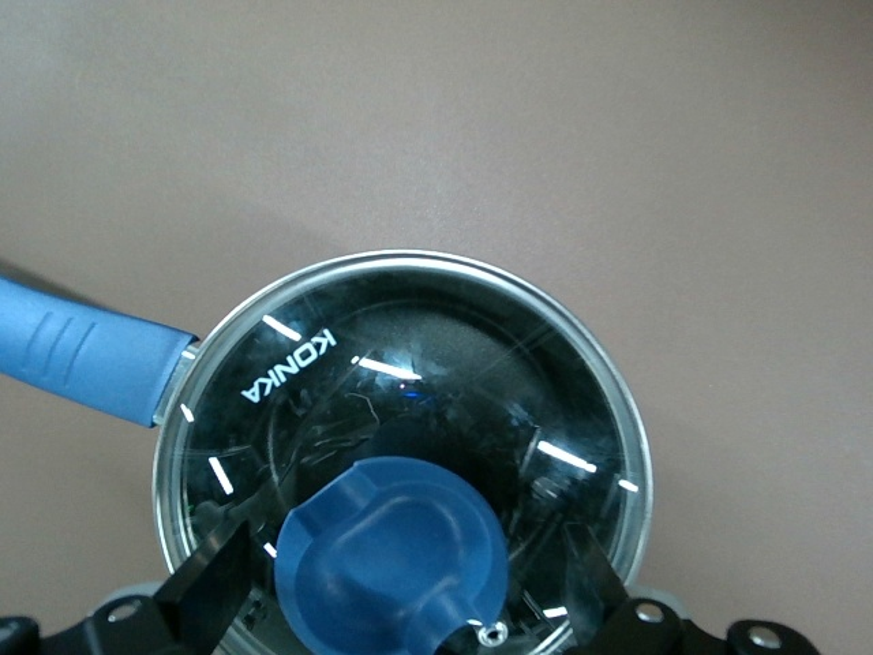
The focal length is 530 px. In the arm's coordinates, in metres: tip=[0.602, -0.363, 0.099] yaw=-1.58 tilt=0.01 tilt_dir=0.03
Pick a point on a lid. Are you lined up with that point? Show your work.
Lid: at (431, 358)
Where the gripper would land: (407, 533)
Error right in the image ~ 0.008 m
Error up in the image ~ 0.052 m
Image right, in the arm's axes = (cos(yaw), sin(yaw)) = (cos(-1.58), sin(-1.58)) = (-0.009, -1.000)
Image up, in the arm's axes = (-sin(yaw), cos(yaw)) = (1.000, -0.009)
Move = error right * image right + error up * image up = 0.008 * (-0.009, -1.000) + 0.052 * (1.000, -0.009) = (0.052, -0.008) m
Goal = tip + move = (0.602, -0.363) + (0.052, -0.008) = (0.654, -0.371) m
Length of the move = sqrt(0.052**2 + (-0.008)**2) = 0.053 m
Lined up (within 0.02 m)? 0.053 >= 0.02, so no
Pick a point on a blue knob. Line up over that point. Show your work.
Blue knob: at (392, 558)
Where the gripper would land: (407, 533)
Error right in the image ~ -0.002 m
Error up in the image ~ 0.005 m (as if seen from straight overhead; perspective puts the point's pixel below the landing spot)
Image right, in the arm's axes = (cos(yaw), sin(yaw)) = (cos(-1.58), sin(-1.58)) = (-0.009, -1.000)
Image up, in the arm's axes = (-sin(yaw), cos(yaw)) = (1.000, -0.009)
Move = error right * image right + error up * image up = -0.002 * (-0.009, -1.000) + 0.005 * (1.000, -0.009) = (0.005, 0.002) m
Goal = tip + move = (0.602, -0.363) + (0.005, 0.002) = (0.607, -0.361) m
Length of the move = sqrt(0.005**2 + 0.002**2) = 0.005 m
Already lined up (within 0.02 m)? 0.005 < 0.02, so yes
